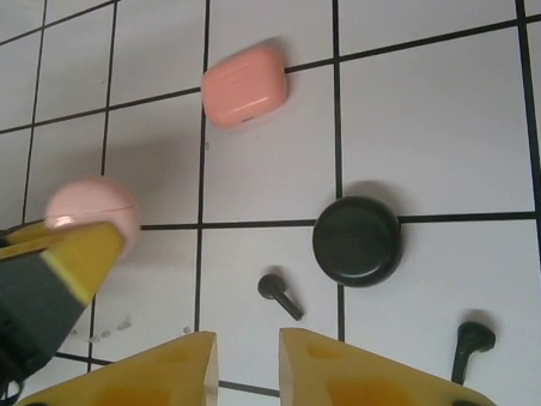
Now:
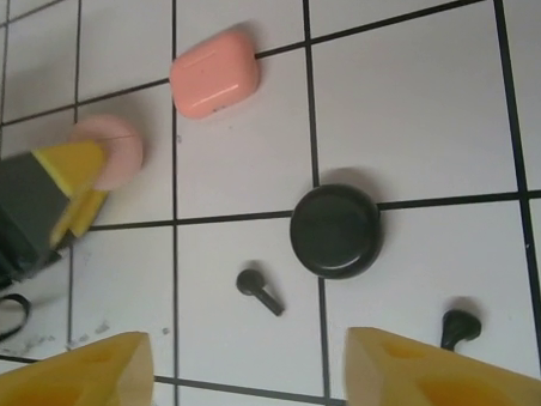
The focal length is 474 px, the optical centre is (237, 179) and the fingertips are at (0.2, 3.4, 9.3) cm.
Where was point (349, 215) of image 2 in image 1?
[370, 226]
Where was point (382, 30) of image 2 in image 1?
[408, 51]
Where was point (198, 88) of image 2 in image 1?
[228, 98]
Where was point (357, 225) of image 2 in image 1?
[378, 237]
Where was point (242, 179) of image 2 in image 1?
[267, 187]
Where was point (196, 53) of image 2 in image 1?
[228, 65]
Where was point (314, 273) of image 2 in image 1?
[334, 280]
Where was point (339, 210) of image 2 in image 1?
[361, 221]
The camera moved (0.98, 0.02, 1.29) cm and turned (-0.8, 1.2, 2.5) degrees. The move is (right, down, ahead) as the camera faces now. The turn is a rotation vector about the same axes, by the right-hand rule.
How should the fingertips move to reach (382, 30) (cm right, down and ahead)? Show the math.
Match in image 1: (408, 51)
Lens distortion: small
Without the rotation = (408, 51) rotated by (0.8, -1.2, -2.5) degrees = (392, 38)
Disparity in x = 392 − 382 = 10 px
Pixels from centre = 392 − 237 = 155 px
Depth = (focal length × move right − pixels from centre × move ahead) ÷ disparity = (474 × 0.98 − 155 × 1.29) ÷ 10 = (464.52 − 199.95) ÷ 10 = 264.57 ÷ 10 = 26.5 cm
Right of the camera = (x − centre x) × depth ÷ focal length = (382 − 237) × 26.5 ÷ 474 = 8.1 cm
Down from the camera = (y − centre y) × depth ÷ focal length = (30 − 179) × 26.5 ÷ 474 = -8.3 cm
Offset = (right, down, depth) − fingertips = (8.1, -8.3, 26.5) − (0.2, 3.4, 9.3) = (7.9, -11.7, 17.2) cm
Would the fingertips close on that exact spot? no
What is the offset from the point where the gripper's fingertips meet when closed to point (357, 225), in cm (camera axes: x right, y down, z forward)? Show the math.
Match in image 1: (378, 237)
Lens distortion: small
Without the rotation = (378, 237) rotated by (0.8, -1.2, -2.5) degrees = (369, 224)
Disparity in x = 369 − 357 = 12 px
Pixels from centre = 369 − 237 = 132 px
Depth = (focal length × move right − pixels from centre × move ahead) ÷ disparity = (474 × 0.98 − 132 × 1.29) ÷ 12 = (464.52 − 170.28) ÷ 12 = 294.24 ÷ 12 = 24.5 cm
Right of the camera = (x − centre x) × depth ÷ focal length = (357 − 237) × 24.5 ÷ 474 = 6.2 cm
Down from the camera = (y − centre y) × depth ÷ focal length = (225 − 179) × 24.5 ÷ 474 = 2.4 cm
Offset = (right, down, depth) − fingertips = (6.2, 2.4, 24.5) − (0.2, 3.4, 9.3) = (6.0, -1.0, 15.2) cm
Would the fingertips close on that exact spot? no
